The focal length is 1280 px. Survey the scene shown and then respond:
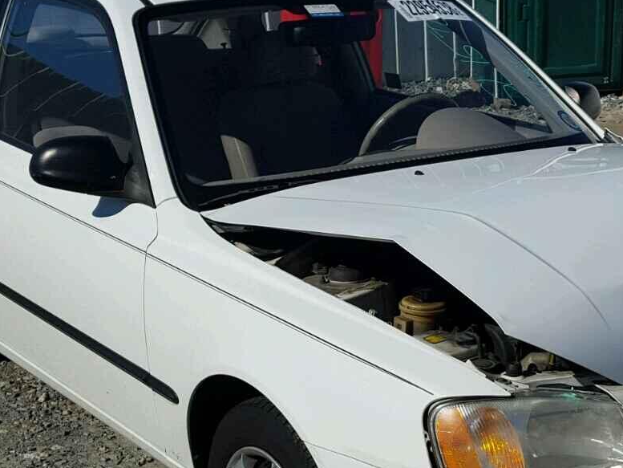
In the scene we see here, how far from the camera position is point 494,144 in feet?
13.5

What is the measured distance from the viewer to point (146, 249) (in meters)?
3.59

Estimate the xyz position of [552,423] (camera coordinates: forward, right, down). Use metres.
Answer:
(2.78, 0.53, 0.42)

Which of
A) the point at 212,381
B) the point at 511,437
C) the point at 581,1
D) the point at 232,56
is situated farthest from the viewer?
the point at 581,1

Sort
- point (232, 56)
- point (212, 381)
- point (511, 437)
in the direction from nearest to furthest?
point (511, 437)
point (212, 381)
point (232, 56)

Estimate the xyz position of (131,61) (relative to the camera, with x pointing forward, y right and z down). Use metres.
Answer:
(3.94, -0.54, -0.52)

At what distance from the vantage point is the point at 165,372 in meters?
3.52

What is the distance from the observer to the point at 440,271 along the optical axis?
9.56 feet

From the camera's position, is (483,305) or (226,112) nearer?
(483,305)

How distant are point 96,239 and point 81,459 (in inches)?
42.0

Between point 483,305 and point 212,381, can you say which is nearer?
point 483,305

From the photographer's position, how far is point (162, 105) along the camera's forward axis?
3.84 m

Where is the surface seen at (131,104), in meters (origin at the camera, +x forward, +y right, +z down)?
(3.86, -0.53, -0.38)

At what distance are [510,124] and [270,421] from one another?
1.65 meters

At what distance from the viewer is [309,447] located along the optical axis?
2.96 m

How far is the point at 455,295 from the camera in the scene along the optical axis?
10.7 ft

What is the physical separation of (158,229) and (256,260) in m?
0.41

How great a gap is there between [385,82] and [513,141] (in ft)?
1.75

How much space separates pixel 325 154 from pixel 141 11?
0.72m

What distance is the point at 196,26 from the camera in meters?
4.08

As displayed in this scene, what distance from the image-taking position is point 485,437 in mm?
2721

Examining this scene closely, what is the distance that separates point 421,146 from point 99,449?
62.9 inches
